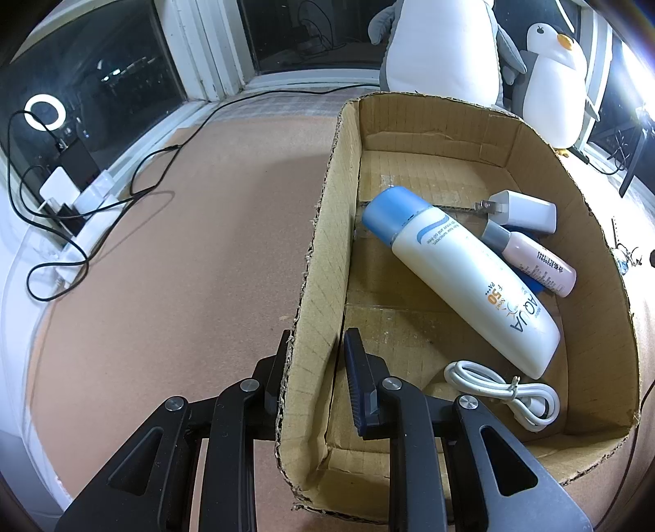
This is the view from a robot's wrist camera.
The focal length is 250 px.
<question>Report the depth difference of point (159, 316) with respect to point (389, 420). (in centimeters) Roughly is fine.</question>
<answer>9 centimeters</answer>
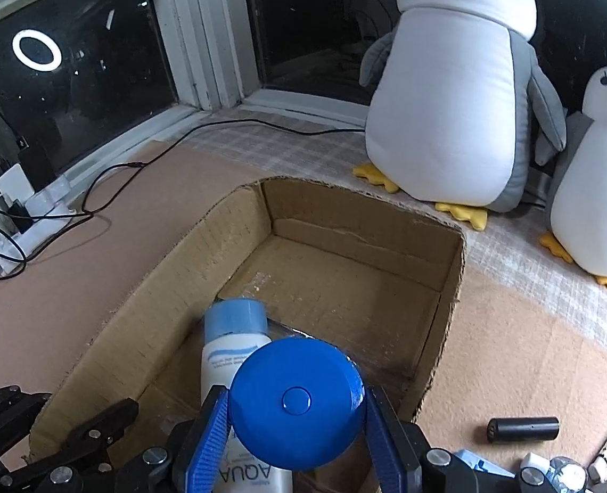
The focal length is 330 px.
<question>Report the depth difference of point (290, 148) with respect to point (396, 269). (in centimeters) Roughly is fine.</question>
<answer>18 centimeters</answer>
